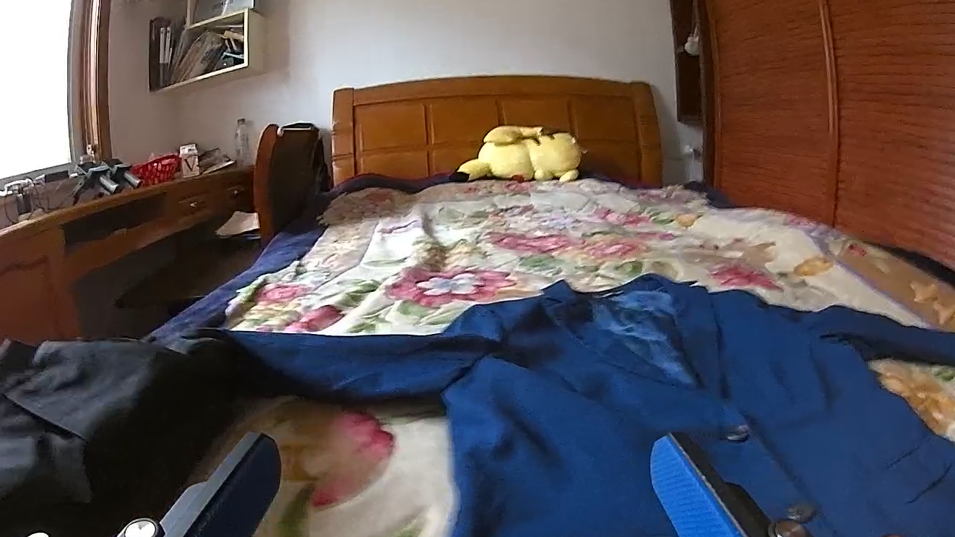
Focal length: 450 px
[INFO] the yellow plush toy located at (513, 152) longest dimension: 14.8 in
